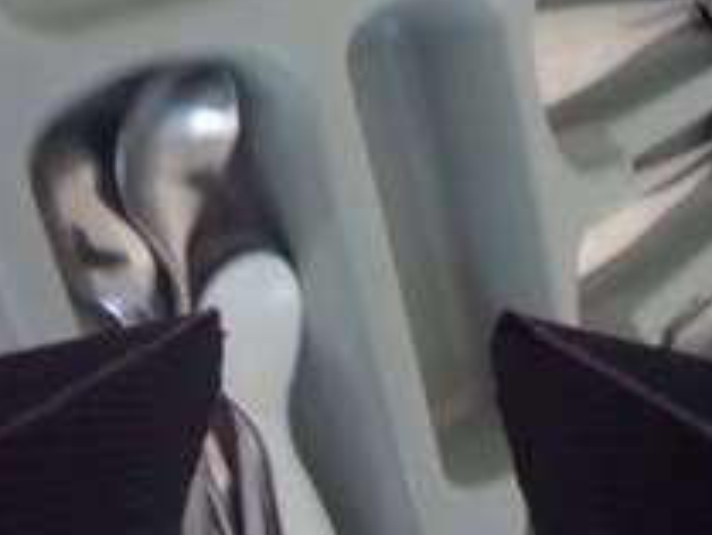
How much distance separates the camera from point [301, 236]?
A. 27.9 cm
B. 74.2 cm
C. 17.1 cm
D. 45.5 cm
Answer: C.
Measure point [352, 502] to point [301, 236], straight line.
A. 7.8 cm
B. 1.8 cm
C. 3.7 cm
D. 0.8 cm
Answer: A.
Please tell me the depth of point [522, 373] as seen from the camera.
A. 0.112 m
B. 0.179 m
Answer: A.
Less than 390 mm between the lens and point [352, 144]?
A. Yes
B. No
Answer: A.
